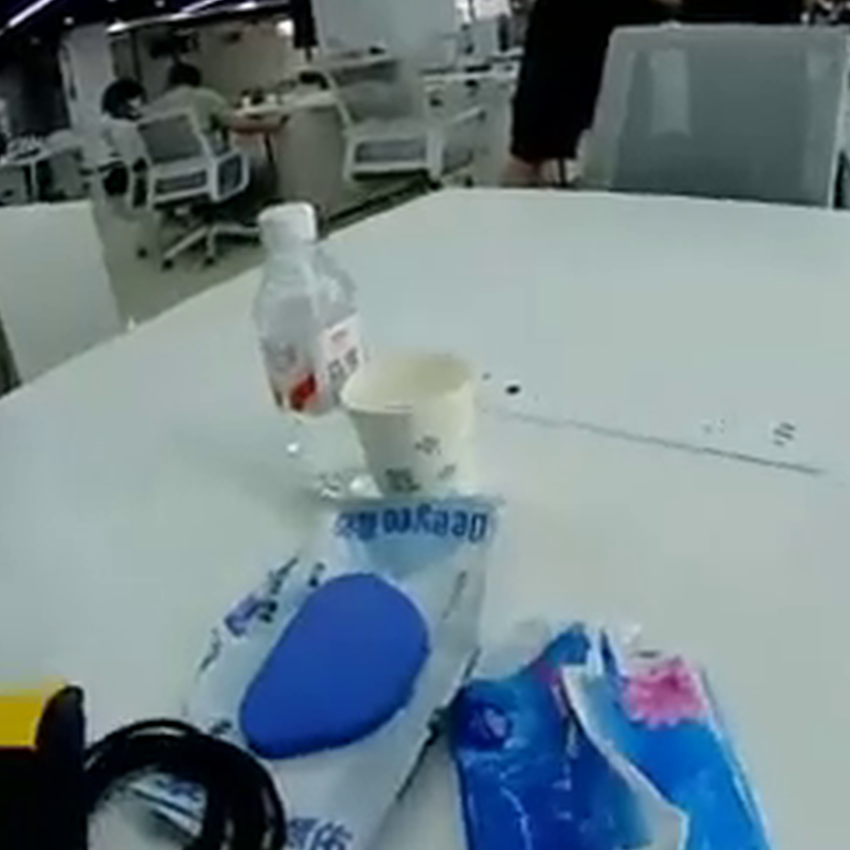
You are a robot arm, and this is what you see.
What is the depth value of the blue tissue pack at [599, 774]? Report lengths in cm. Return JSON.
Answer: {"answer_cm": 21}
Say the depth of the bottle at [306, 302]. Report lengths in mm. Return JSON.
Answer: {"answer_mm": 404}
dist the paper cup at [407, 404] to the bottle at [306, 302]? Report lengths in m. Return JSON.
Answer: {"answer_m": 0.08}
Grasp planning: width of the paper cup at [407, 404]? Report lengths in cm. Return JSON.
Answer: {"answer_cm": 6}
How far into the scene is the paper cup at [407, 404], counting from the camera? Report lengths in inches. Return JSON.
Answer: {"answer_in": 16}
